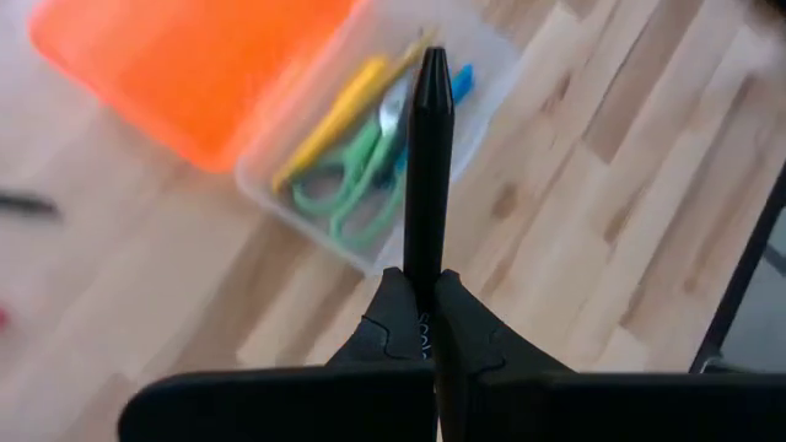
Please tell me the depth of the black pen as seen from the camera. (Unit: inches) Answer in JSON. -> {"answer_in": 3.4}
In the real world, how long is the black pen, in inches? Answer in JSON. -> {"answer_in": 2.2}
